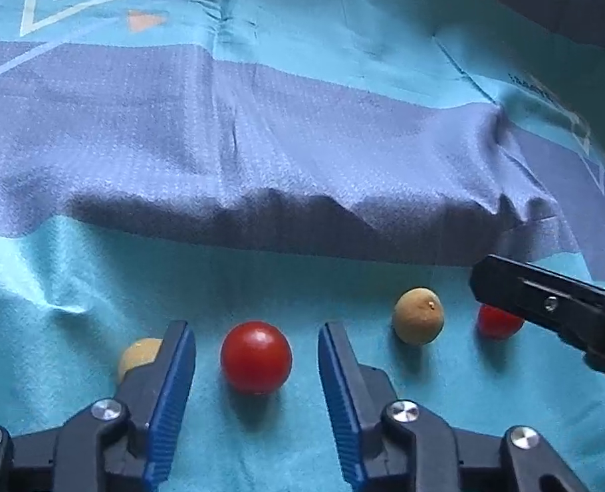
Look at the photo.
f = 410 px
| pixel (194, 181) depth | 6.8 in. |
| pixel (16, 219) depth | 5.6 in. |
| pixel (217, 487) depth | 5.3 in. |
| pixel (379, 440) depth | 3.0 in. |
| pixel (116, 155) depth | 7.1 in. |
